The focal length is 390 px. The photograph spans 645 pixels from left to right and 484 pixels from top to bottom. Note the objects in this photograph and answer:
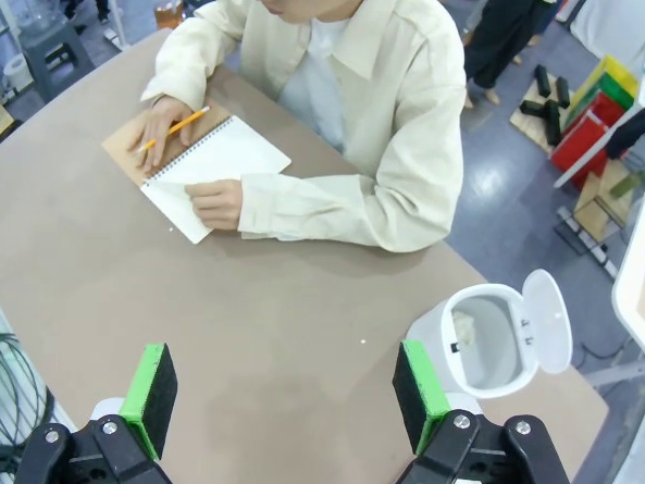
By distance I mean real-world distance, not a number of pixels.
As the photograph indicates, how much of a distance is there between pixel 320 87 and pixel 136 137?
1.077 feet

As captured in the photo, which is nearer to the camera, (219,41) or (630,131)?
(219,41)

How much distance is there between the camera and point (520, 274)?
1608 mm

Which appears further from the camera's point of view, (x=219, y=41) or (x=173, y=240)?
(x=219, y=41)

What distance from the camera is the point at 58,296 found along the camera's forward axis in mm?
500

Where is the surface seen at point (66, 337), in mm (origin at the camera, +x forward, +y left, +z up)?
(479, 372, -136)

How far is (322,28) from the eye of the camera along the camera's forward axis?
1.817 feet

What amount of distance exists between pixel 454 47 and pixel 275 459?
60.1cm

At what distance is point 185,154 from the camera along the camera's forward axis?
0.62m

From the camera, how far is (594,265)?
1.70 m

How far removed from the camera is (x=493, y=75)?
5.882ft

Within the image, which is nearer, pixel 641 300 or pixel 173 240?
pixel 173 240

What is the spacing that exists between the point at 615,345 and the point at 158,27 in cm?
303.3

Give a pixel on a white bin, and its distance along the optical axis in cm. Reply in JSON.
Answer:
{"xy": [493, 354], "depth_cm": 49.5}

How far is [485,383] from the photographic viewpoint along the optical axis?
48.8 cm

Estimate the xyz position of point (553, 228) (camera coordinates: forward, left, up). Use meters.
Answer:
(1.734, -1.144, 0.074)

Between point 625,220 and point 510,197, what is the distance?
1.930 feet

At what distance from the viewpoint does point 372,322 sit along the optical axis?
54.5 centimetres
